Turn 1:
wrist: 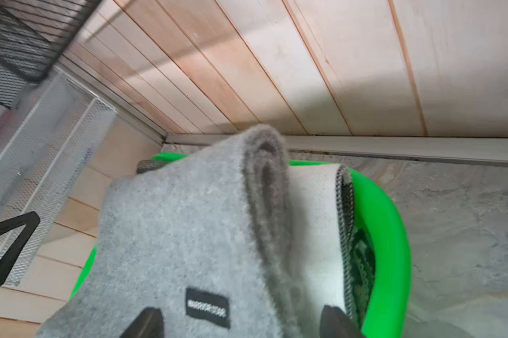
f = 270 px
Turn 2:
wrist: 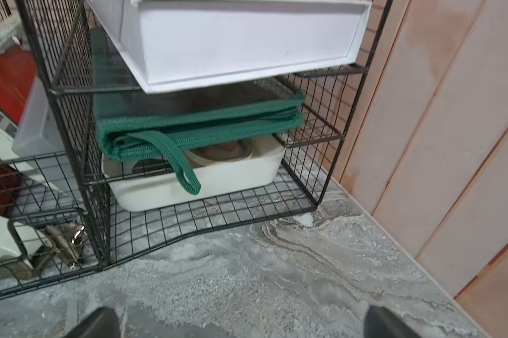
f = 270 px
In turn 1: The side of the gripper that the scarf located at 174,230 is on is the left.
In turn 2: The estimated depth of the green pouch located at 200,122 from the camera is 0.21 m.
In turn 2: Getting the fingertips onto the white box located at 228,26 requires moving 0.01 m to the left, 0.09 m up and 0.11 m forward.
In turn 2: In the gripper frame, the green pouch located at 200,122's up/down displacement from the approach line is 0.02 m up.
